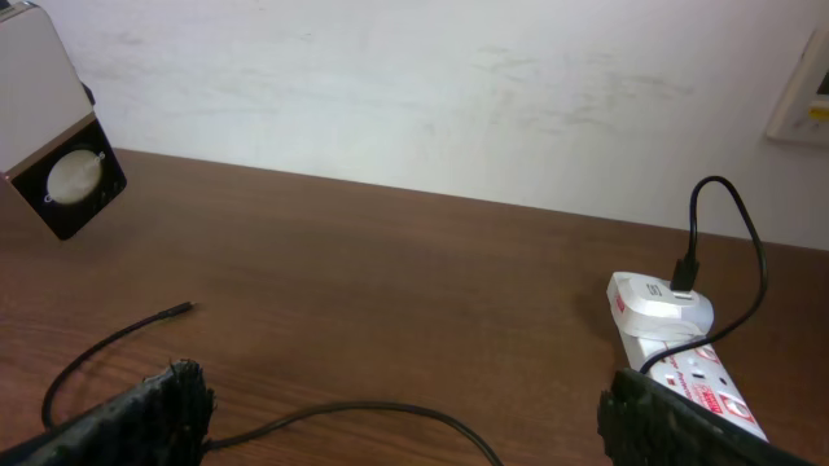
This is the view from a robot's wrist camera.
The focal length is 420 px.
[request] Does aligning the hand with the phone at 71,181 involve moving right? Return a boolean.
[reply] False
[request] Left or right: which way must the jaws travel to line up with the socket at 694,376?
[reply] Right
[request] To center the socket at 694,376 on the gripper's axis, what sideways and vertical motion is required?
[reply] Right: 20.7 cm, then down: 15.2 cm
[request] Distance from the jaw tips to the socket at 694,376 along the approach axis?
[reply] Around 16.3 cm
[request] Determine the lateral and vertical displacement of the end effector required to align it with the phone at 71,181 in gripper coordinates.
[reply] Left: 24.6 cm, then down: 2.1 cm
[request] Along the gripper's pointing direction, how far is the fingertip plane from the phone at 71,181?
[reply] Around 21.5 cm
